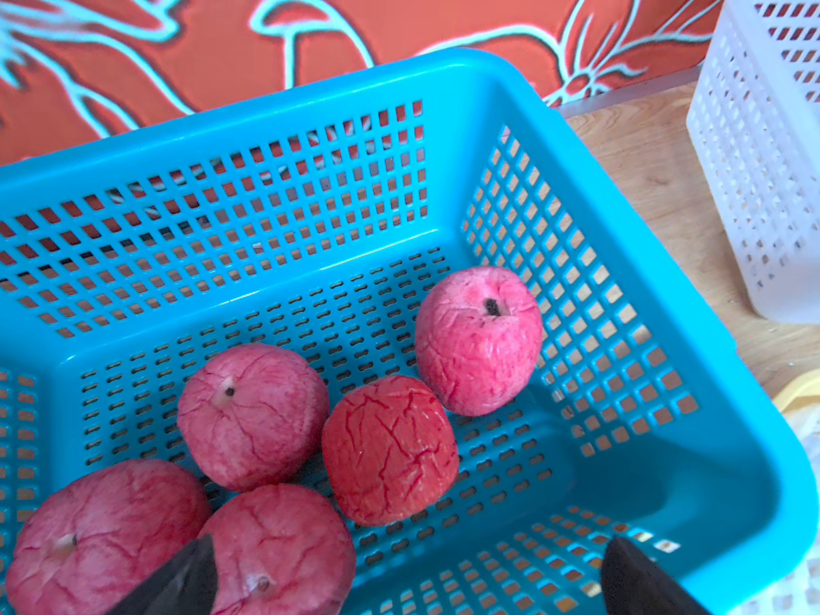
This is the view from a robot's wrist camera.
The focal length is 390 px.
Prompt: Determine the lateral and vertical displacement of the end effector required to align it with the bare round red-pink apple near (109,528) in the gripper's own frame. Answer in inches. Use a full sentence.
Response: To center the bare round red-pink apple near (109,528) on the tool axis, the gripper moves 4.8 in to the left and 1.9 in down.

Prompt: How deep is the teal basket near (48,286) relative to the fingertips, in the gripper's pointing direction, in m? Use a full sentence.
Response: Moving straight along its axis, the tool tip reaches the level of the teal basket near (48,286) after 0.144 m.

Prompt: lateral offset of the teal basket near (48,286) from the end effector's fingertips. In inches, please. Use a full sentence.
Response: Laterally, the teal basket near (48,286) lies away from the gripper tips by 8.0 in to the left.

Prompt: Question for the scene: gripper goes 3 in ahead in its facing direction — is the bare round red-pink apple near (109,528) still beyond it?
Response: no

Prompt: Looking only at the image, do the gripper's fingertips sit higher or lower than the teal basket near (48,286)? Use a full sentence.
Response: The gripper's fingertips are lower in the image.

